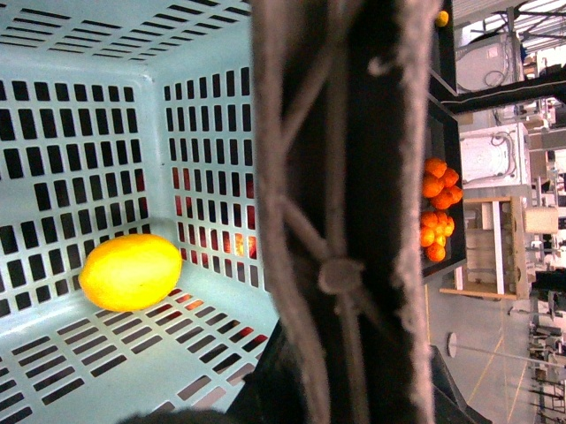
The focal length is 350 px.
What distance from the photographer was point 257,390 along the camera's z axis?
57mm

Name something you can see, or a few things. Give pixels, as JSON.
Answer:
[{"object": "lemon", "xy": [131, 271]}, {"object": "brown handle", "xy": [337, 221]}]
